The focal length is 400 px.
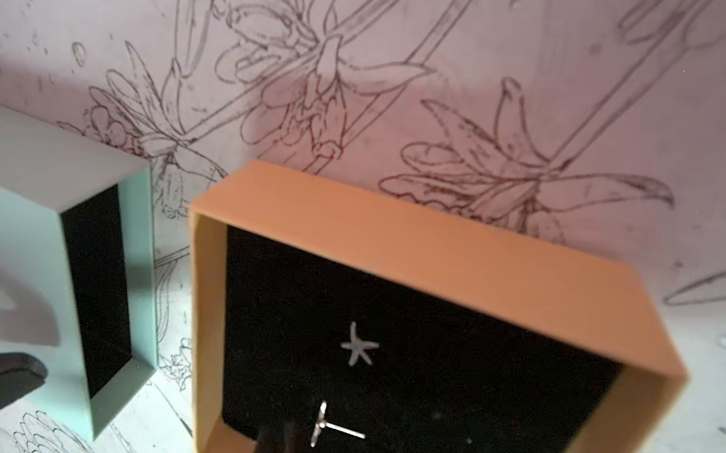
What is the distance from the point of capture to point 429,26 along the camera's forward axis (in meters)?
0.086

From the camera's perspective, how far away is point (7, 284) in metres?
0.106

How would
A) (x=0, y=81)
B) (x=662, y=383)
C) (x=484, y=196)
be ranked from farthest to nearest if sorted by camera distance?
(x=0, y=81), (x=484, y=196), (x=662, y=383)

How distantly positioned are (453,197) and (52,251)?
0.103 meters

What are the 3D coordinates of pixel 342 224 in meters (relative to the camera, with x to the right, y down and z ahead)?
(-0.005, 0.000, 0.086)

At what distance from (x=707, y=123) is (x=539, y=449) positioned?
0.227 ft

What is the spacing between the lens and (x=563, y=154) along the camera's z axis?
9.1cm

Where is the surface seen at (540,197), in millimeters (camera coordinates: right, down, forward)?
(36, -6, 96)

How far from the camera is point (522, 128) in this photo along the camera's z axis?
0.091m

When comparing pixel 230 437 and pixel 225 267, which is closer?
pixel 225 267

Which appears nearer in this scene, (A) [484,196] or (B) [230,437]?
(A) [484,196]

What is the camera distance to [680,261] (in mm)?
95

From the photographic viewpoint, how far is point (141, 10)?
0.320 feet

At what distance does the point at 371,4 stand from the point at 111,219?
10.9cm

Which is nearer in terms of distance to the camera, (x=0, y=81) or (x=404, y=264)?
(x=404, y=264)

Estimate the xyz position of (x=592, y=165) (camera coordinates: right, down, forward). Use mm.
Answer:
(44, -11, 91)

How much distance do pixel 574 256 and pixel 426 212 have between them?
30 mm

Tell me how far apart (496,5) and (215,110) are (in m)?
0.069

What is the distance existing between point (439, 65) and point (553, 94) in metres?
0.022

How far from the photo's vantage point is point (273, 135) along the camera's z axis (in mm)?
104

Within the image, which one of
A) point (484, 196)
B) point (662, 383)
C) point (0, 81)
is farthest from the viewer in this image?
point (0, 81)

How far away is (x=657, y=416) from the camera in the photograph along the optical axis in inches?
2.90

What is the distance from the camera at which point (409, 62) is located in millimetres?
90
